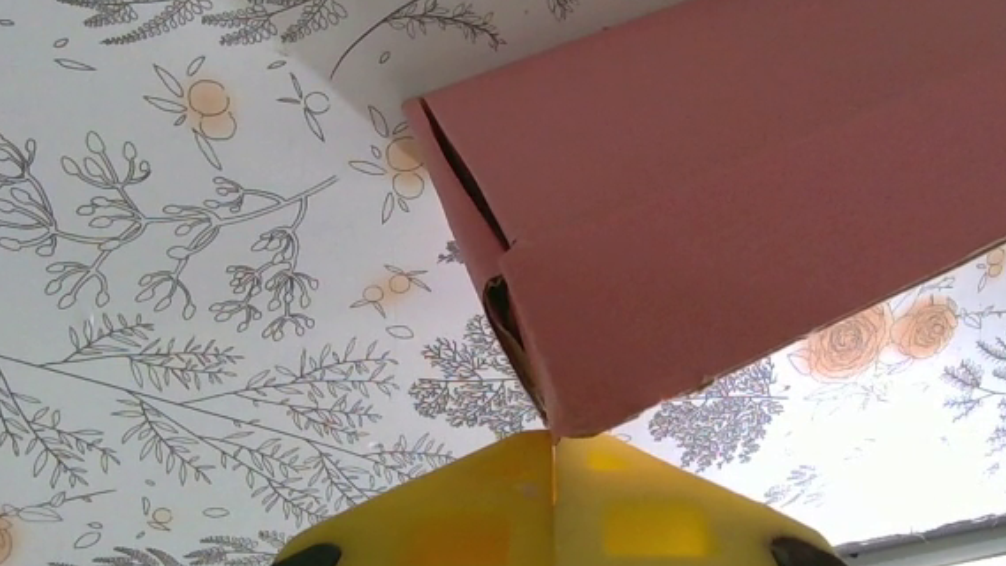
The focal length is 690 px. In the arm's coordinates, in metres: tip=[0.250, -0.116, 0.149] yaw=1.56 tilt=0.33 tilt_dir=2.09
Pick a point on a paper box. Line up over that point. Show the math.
Paper box: pixel (768, 195)
Spot straight below the gripper: (431, 204)
Error right in the picture ≈ 0.039 m
Error up in the picture ≈ 0.030 m
Picture right, in the arm's axes = (cos(yaw), sin(yaw)) = (cos(1.56), sin(1.56)) = (0.011, 1.000)
Picture up, in the arm's axes = (-sin(yaw), cos(yaw)) = (-1.000, 0.011)
Move = error right × picture right + error up × picture up = 0.039 × (0.011, 1.000) + 0.030 × (-1.000, 0.011) = (-0.030, 0.039) m
Goal = tip + move = (0.250, -0.116) + (-0.030, 0.039) = (0.220, -0.077) m
Distance to move = √((-0.030)² + 0.039²) = 0.049 m
Lined up to begin with (within 0.02 m)? 0.049 ≥ 0.02, so no
